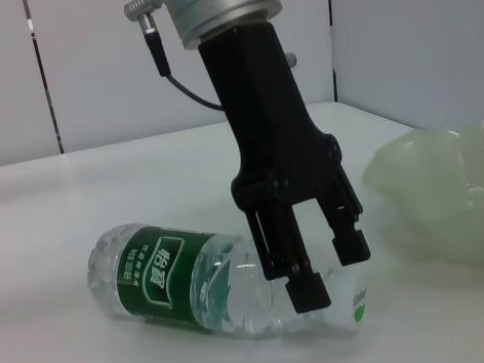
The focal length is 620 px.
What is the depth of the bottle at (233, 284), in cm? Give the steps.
Physical span ≈ 18.0 cm
Opposite edges: (89, 262), (365, 305)
Apparent span = √((365 − 89)² + (305 − 262)²) = 279 px
Depth = focal length × physical span / apparent span = 620 × 18.0 / 279 = 40.0 cm
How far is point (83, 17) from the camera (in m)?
0.775
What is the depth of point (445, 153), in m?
0.555
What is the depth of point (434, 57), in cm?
70.4
